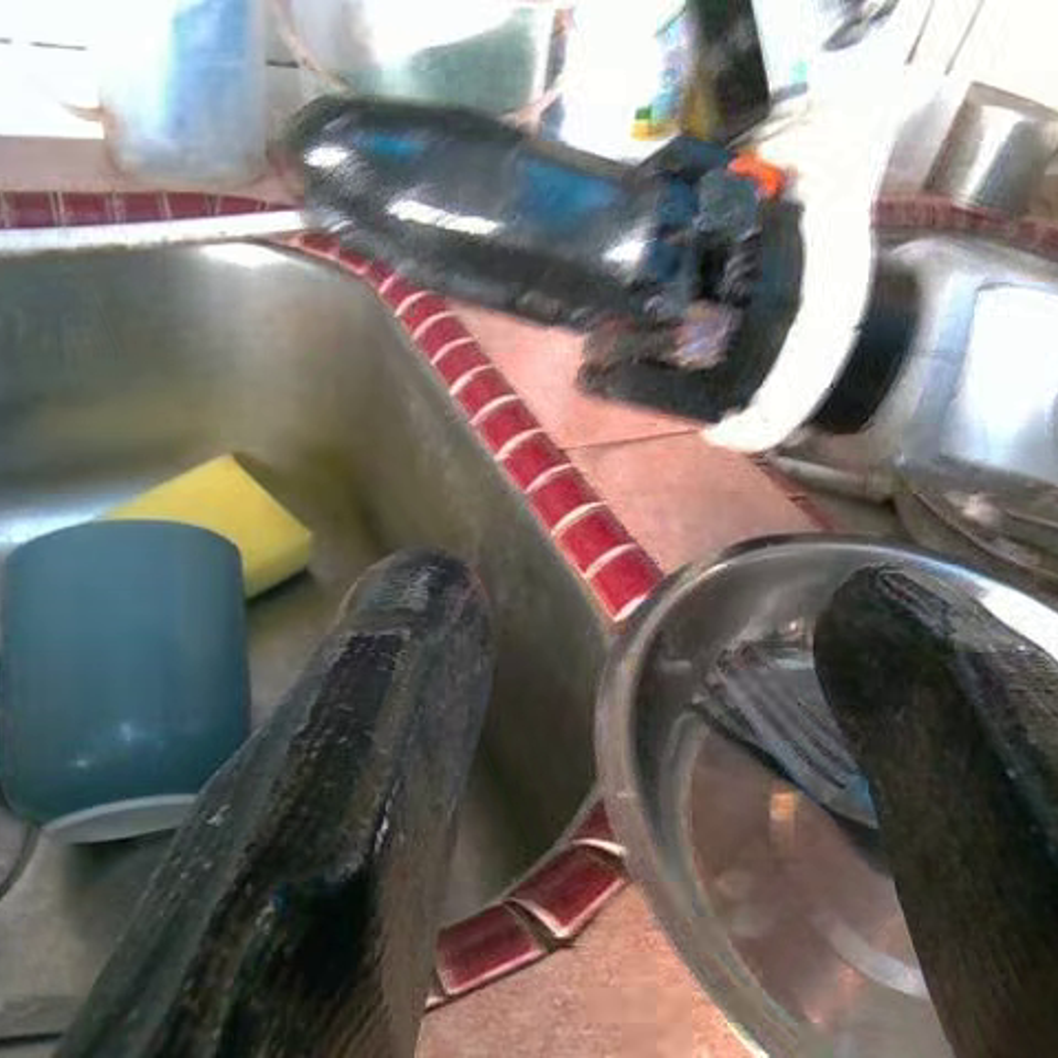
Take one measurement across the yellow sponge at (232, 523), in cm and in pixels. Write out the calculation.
Actual size ≈ 7.3 cm
Edges: (165, 485), (306, 565)
Size in the image = √((306 - 165)² + (565 - 485)²) = 162 px
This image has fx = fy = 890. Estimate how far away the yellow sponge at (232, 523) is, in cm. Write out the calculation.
Depth = focal length · actual size / size in the image = 890 · 7.3 / 162 = 40.1 cm
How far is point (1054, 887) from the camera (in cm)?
6.2
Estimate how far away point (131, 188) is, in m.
0.367
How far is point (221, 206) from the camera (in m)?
0.369
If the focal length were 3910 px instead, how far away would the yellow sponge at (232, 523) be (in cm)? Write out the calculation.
Depth = focal length · actual size / size in the image = 3910 · 7.3 / 162 = 176.2 cm
